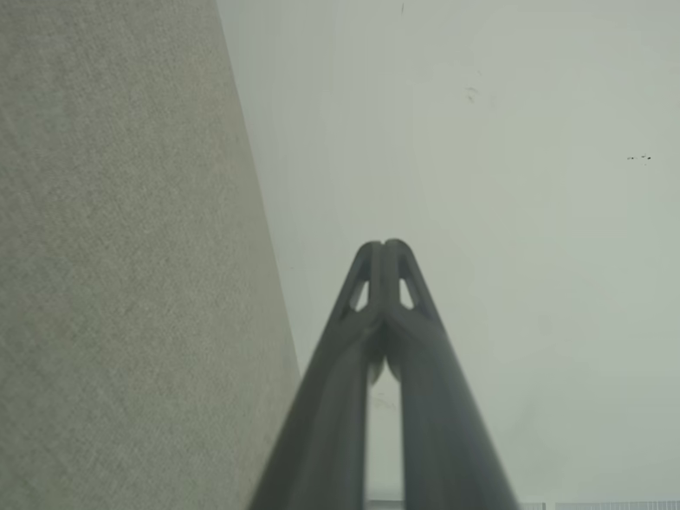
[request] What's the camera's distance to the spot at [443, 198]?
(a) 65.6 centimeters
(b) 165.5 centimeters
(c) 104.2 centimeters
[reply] a
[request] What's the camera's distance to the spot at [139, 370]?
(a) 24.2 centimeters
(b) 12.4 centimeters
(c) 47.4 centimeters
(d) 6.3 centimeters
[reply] a
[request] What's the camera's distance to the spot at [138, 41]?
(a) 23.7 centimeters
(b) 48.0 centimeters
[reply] a
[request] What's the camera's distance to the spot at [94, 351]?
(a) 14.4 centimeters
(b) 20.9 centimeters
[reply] b
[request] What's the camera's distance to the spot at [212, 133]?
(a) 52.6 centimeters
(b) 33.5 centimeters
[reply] b
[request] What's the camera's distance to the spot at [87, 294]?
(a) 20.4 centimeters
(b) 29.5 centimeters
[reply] a
